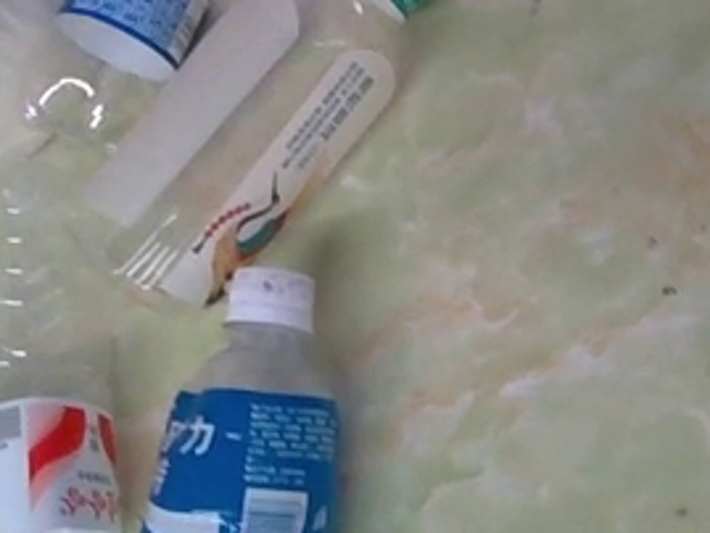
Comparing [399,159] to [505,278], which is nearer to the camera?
[505,278]

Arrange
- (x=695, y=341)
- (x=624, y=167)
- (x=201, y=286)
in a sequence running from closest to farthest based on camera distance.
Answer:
(x=695, y=341) → (x=624, y=167) → (x=201, y=286)

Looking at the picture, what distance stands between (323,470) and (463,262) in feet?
0.303

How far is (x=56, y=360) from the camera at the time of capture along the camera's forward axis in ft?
1.331

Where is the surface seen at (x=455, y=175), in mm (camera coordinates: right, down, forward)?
(39, -35, 395)

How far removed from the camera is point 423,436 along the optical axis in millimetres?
373

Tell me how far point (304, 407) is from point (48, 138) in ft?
0.721

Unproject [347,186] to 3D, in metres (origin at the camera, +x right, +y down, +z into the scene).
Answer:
(-0.003, -0.033, 0.416)

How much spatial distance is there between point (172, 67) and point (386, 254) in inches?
5.27

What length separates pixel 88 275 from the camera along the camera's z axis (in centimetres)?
44.6

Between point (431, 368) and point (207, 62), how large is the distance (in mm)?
145

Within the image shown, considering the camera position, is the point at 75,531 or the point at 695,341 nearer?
the point at 695,341

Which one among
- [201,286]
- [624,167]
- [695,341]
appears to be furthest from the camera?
[201,286]

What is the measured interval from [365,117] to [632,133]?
101mm

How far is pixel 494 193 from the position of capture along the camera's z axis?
15.15 inches

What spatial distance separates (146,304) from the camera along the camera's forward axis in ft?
1.465

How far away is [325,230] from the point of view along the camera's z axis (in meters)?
0.414

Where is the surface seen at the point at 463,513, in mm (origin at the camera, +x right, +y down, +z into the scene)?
(37, 84, 359)

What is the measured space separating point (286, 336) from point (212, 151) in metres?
0.074

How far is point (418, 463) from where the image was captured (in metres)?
0.372

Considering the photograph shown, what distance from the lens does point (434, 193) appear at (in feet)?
1.302

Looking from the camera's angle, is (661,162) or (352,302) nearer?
(661,162)

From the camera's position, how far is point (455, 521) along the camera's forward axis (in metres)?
0.360
